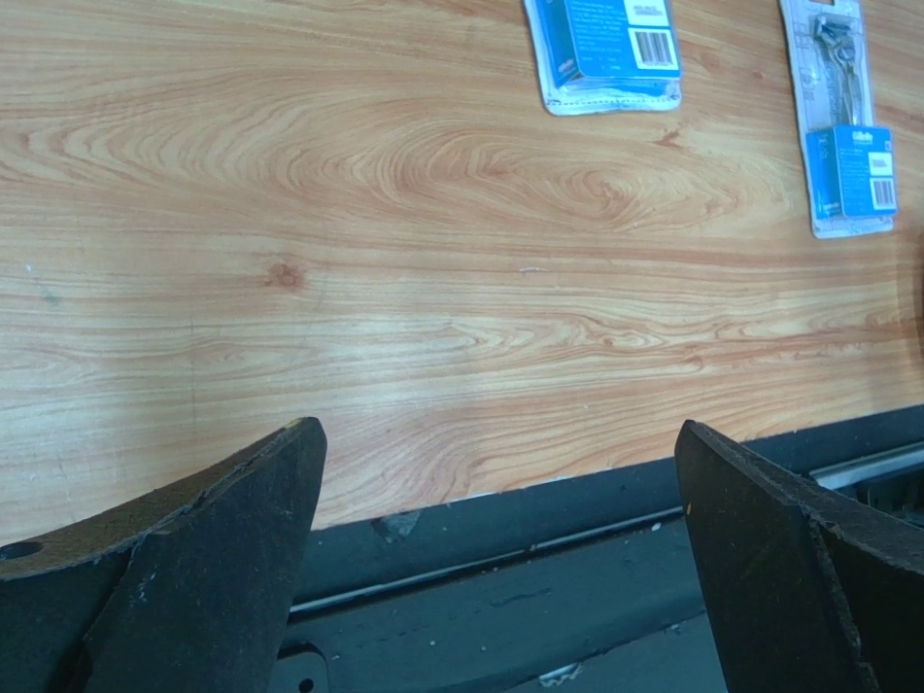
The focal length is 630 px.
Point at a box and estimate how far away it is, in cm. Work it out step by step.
Location: (846, 149)
Opposite edges: (847, 126), (854, 217)
Size in the image = √((854 - 847)² + (217 - 126)²) = 91 px
Physical size ≈ 6.9 cm
Distance = focal length × physical size / size in the image = 630 × 6.9 / 91 = 47.8 cm
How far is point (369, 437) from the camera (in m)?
0.300
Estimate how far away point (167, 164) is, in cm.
26.3
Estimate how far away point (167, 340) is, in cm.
26.0
